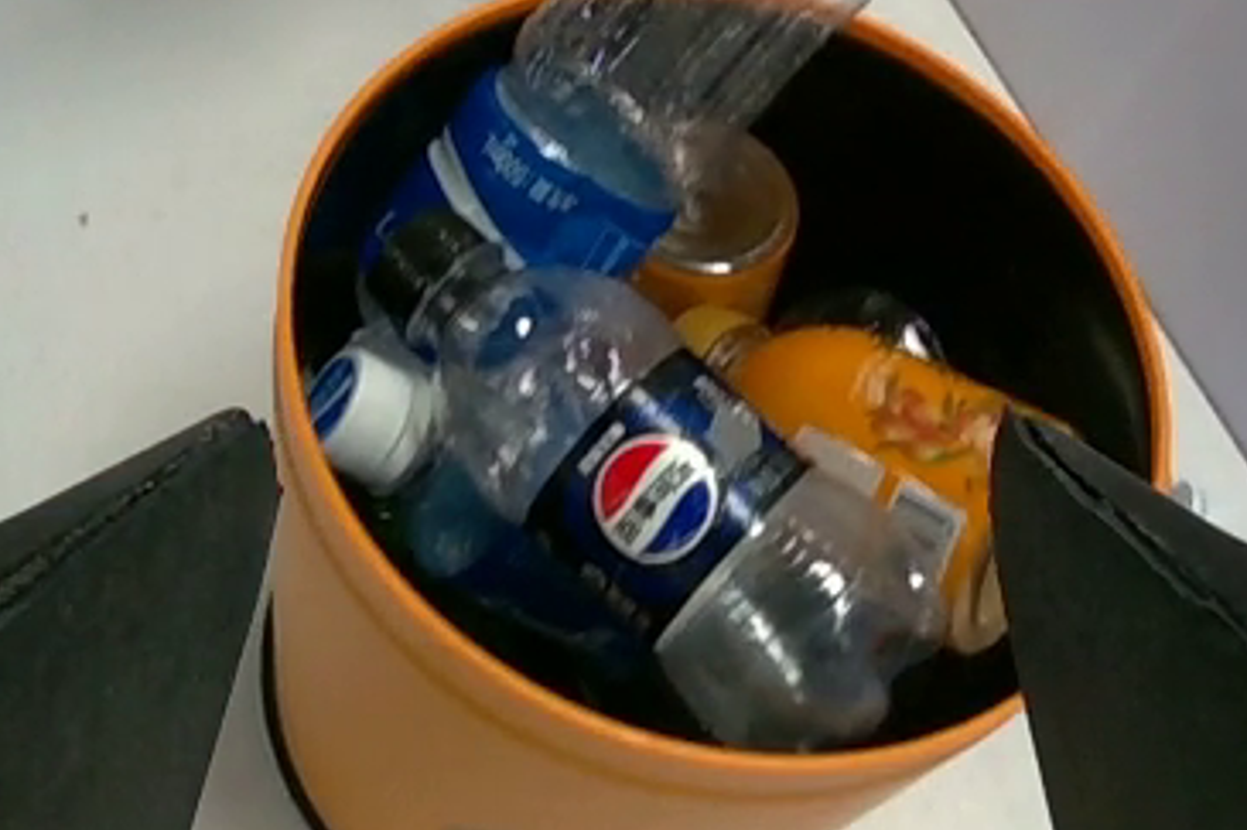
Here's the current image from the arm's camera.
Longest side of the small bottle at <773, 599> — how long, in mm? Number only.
156
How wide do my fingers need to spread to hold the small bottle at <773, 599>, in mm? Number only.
52
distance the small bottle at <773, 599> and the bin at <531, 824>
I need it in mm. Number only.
96
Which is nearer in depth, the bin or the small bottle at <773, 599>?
small bottle
